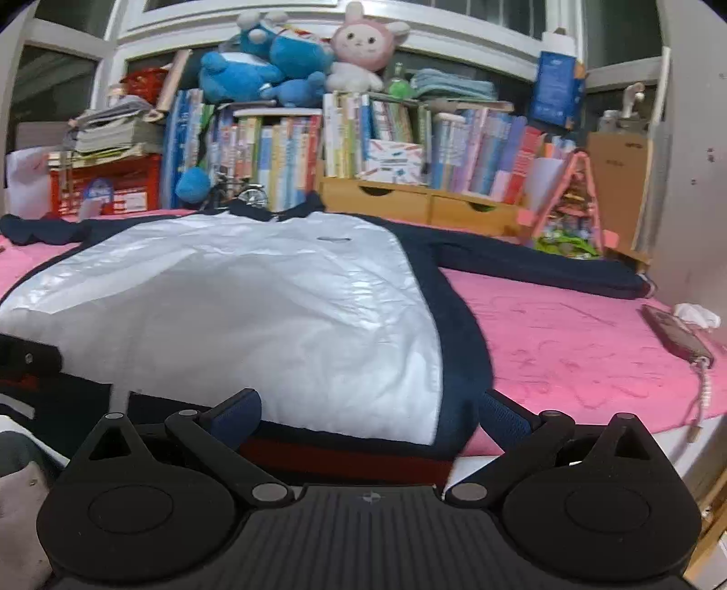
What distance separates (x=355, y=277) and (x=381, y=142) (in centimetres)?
48.4

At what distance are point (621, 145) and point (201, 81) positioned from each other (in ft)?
3.09

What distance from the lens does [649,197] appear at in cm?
50.6

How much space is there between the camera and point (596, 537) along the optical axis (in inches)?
1.48

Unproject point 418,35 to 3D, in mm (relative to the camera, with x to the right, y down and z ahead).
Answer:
(125, -740, 695)

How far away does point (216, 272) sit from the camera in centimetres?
25.7

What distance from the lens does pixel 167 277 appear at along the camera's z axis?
23.9cm

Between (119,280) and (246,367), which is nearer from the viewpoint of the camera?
(246,367)

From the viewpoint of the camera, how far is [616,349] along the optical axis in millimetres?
275

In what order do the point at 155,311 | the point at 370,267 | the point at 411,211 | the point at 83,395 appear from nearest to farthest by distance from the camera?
the point at 83,395 < the point at 155,311 < the point at 370,267 < the point at 411,211

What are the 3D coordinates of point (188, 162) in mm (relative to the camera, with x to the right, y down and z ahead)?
(-400, -324, 624)

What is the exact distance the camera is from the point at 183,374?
0.522 feet

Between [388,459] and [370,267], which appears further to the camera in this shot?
[370,267]

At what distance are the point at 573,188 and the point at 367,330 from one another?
22.25 inches

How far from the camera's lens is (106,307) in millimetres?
179

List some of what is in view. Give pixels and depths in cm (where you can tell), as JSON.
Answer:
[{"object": "pink cloth", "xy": [568, 345], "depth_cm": 27.2}, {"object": "coiled cord", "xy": [705, 384]}]

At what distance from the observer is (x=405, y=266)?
1.164ft

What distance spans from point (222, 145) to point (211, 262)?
1.663 ft
